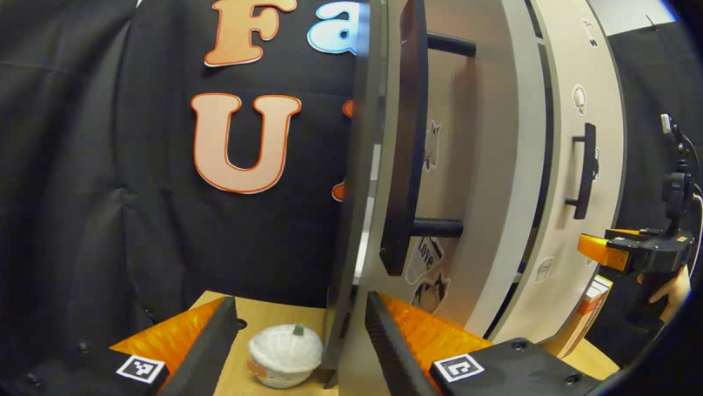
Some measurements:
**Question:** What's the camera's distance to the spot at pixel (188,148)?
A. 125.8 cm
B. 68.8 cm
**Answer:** B

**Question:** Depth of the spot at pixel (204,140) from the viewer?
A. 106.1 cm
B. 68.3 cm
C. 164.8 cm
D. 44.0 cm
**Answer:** B

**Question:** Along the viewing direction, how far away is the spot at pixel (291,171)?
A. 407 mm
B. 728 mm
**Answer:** B

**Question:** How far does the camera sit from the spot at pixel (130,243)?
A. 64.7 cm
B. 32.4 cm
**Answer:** A

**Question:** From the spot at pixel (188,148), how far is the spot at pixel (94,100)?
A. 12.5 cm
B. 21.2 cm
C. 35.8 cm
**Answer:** C

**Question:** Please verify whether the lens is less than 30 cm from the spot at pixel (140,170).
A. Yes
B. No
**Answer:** B

